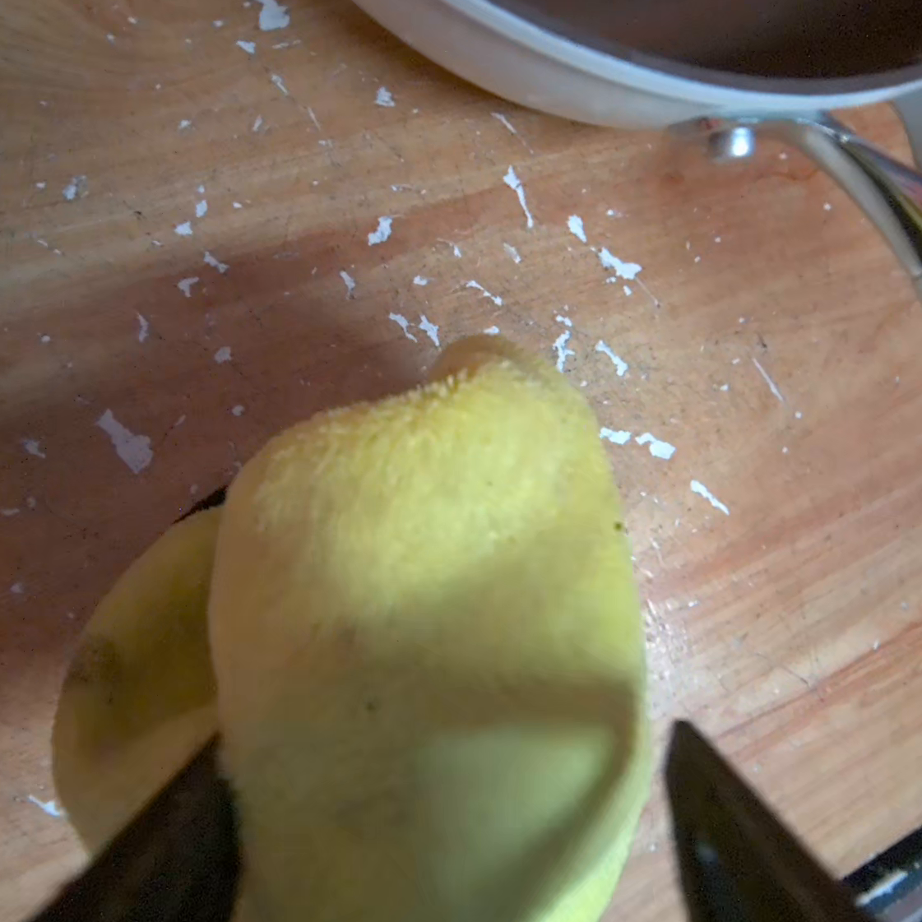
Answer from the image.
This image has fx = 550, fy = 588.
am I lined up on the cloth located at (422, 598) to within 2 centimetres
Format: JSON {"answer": false}
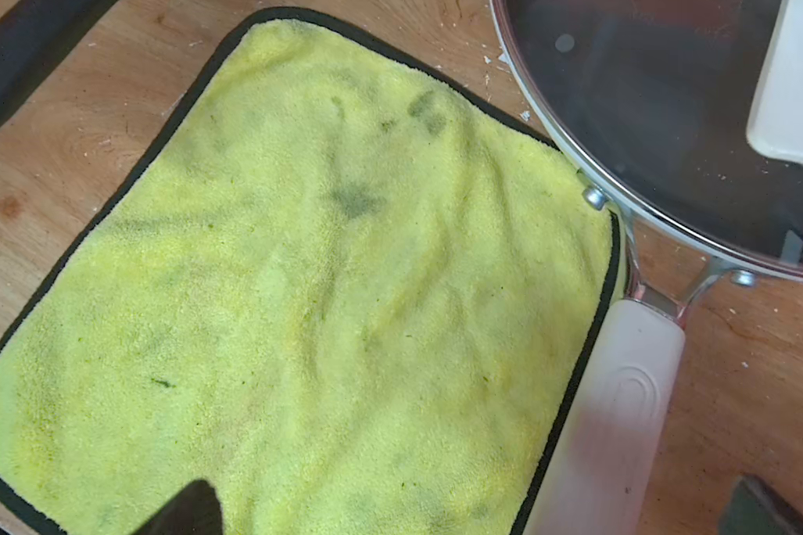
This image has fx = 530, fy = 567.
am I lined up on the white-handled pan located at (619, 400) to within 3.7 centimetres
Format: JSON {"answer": false}
